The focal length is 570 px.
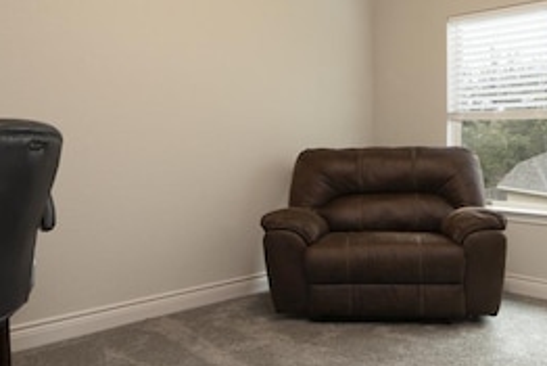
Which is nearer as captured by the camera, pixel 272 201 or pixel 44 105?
pixel 44 105

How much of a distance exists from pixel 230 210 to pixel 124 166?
826 millimetres

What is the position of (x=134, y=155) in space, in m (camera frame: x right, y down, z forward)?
(-0.81, -0.18, 3.63)

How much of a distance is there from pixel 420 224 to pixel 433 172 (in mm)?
385

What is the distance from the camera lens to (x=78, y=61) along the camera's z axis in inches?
133

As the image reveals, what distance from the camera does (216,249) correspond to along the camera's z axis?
4025mm

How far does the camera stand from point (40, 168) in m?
2.03

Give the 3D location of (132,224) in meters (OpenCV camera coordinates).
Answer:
(-0.81, 0.24, 3.64)

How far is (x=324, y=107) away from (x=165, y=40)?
142cm

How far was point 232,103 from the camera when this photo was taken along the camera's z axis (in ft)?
13.3

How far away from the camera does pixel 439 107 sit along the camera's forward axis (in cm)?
441

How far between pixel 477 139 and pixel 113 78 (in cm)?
265

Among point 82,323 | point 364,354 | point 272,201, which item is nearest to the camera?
point 364,354

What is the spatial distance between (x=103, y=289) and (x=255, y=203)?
1175 millimetres

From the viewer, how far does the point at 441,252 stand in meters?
3.25

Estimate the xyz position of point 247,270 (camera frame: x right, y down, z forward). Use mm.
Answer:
(-154, 608, 4190)

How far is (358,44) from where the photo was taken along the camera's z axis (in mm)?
4771

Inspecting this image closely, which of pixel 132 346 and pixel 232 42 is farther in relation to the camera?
pixel 232 42

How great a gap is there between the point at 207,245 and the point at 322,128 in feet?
4.35

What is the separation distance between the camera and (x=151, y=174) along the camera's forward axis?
12.1 ft

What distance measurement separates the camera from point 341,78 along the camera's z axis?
15.3ft

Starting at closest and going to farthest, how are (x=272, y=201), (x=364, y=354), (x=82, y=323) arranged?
(x=364, y=354) < (x=82, y=323) < (x=272, y=201)
